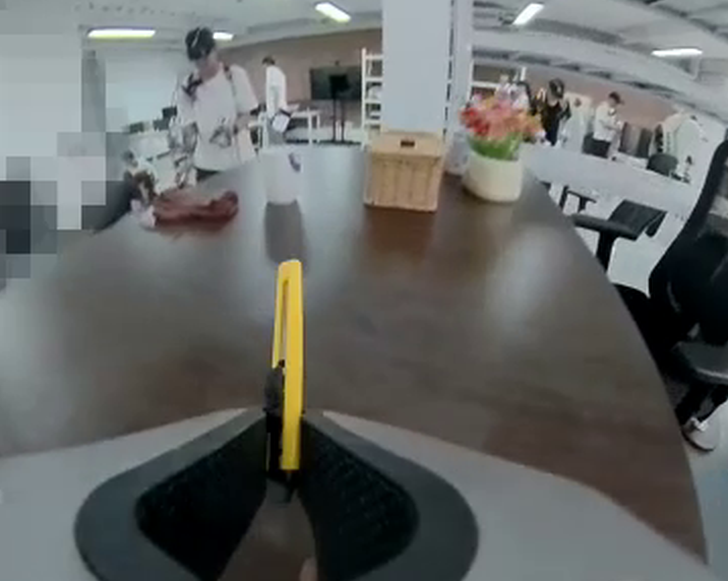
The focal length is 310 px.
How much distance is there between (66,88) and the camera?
185.8 centimetres

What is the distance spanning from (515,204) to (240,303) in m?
0.53

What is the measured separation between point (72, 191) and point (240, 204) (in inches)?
104.90

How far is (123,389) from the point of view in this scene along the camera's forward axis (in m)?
0.20

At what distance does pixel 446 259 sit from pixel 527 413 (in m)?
0.22

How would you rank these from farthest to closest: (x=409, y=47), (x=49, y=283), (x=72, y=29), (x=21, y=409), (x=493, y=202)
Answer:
1. (x=72, y=29)
2. (x=409, y=47)
3. (x=493, y=202)
4. (x=49, y=283)
5. (x=21, y=409)

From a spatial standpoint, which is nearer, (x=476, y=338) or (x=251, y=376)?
(x=251, y=376)

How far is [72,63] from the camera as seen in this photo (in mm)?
1806

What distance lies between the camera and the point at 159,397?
20.2 centimetres

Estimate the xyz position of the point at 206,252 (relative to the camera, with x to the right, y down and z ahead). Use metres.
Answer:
(-0.213, -0.051, 0.377)

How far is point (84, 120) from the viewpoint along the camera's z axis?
219.6cm

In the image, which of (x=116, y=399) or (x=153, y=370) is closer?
(x=116, y=399)

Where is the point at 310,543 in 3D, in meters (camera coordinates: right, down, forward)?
(-0.023, 0.142, 0.145)

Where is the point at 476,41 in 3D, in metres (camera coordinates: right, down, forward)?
(0.403, -0.775, 0.815)

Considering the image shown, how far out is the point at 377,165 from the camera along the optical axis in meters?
0.49

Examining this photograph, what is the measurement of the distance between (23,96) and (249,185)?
3.52 meters

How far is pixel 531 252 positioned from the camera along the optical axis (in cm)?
42.3

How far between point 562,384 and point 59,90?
4.22 meters

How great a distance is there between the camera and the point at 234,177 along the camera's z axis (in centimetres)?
65.7

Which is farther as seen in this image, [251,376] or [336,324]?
[336,324]

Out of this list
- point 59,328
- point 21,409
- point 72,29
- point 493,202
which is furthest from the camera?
point 72,29

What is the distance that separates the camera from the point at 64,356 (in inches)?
8.20

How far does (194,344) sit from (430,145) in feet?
1.62
